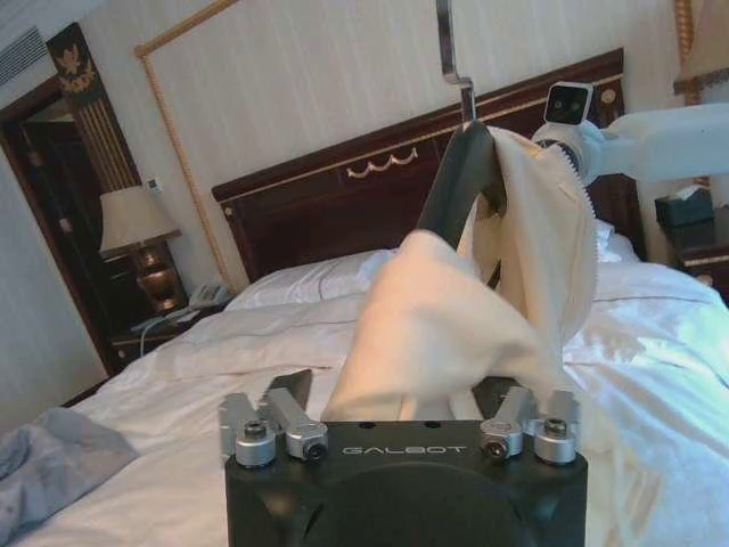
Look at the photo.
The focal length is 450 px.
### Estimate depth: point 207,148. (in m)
2.413 m.

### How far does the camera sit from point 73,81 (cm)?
260.3 cm.

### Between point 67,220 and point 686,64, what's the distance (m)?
3.720 m.

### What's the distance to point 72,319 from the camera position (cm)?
335.0 cm.

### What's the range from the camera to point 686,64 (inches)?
52.9 in.

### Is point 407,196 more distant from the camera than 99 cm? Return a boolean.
True

